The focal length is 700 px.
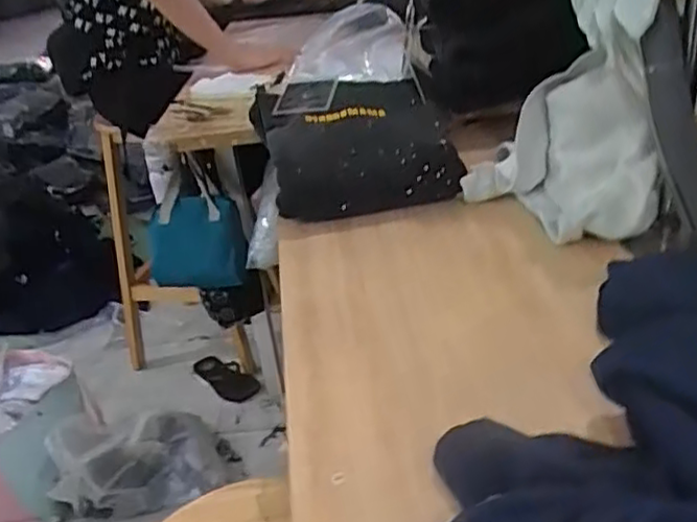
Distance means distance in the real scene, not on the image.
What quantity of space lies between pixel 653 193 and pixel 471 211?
0.21m

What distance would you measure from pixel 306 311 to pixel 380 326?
0.259 feet

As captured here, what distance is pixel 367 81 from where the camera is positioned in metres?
1.17

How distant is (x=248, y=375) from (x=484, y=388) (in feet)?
4.05

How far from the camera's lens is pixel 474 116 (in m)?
1.20

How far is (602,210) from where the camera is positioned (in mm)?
787

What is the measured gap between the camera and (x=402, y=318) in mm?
738

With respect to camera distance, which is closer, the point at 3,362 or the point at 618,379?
the point at 618,379

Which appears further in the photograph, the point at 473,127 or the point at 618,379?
the point at 473,127

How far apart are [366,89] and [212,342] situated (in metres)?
1.09

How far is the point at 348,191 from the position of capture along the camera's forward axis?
92.9 cm

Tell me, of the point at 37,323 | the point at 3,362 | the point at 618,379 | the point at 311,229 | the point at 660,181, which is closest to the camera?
the point at 618,379

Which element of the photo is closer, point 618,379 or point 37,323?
point 618,379

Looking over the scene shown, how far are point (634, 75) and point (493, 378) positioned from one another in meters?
0.37

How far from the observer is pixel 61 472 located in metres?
1.47

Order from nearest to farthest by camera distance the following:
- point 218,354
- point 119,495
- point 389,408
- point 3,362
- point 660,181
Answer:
point 389,408, point 660,181, point 119,495, point 3,362, point 218,354

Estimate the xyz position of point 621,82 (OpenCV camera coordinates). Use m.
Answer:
(0.308, -0.201, 0.791)

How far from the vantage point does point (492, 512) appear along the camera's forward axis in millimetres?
441

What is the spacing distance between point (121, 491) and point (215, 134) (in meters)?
0.79

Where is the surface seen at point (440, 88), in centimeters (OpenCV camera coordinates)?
(15.9, -29.8, 120.8)

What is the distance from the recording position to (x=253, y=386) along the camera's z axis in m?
1.85

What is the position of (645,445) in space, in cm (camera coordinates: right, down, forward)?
(21.6, 13.4, 51.1)

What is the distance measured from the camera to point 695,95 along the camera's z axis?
755 mm
